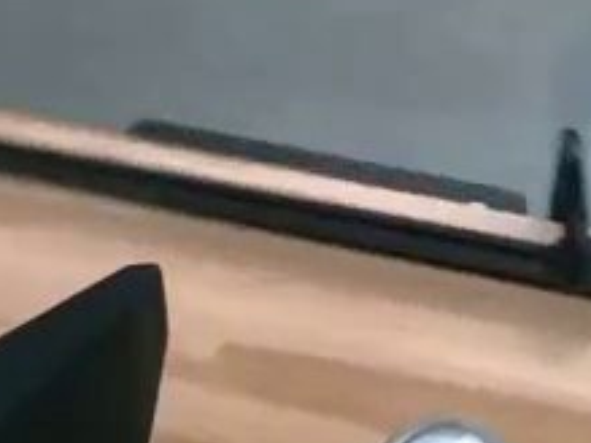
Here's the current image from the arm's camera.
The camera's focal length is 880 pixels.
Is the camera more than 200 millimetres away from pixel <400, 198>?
Yes
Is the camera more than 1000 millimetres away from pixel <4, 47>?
Yes
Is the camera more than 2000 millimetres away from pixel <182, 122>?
No
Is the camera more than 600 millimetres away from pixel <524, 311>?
No
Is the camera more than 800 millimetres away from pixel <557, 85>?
Yes
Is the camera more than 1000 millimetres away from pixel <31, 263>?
No
